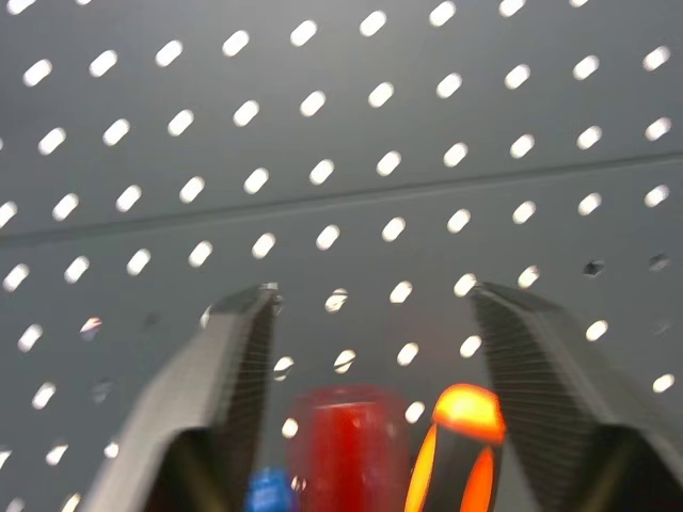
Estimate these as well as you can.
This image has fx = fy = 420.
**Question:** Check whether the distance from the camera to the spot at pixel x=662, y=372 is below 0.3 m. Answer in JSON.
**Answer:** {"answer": true}

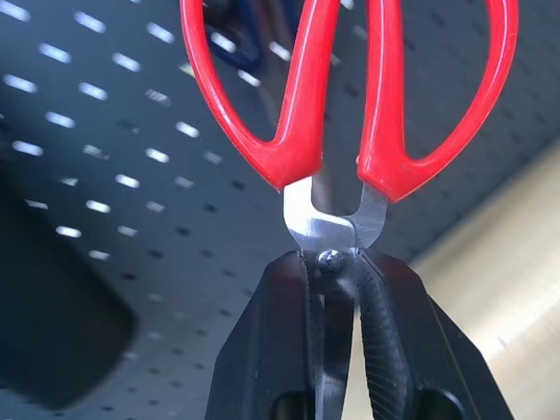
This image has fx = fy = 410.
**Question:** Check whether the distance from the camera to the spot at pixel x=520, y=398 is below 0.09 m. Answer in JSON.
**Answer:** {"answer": false}

